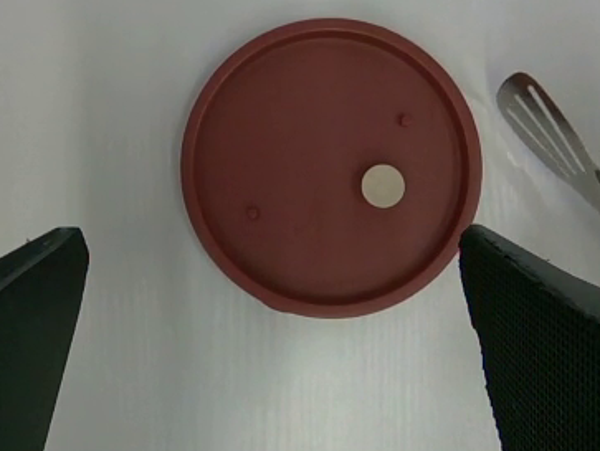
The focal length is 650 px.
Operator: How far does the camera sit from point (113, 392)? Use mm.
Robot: ~316 mm
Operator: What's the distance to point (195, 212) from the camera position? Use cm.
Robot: ~30.5 cm
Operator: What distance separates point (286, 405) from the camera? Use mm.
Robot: ~321 mm
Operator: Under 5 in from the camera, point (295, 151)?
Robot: Nope
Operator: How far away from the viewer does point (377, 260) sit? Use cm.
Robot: ~31.7 cm
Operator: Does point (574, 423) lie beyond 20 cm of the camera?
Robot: Nope
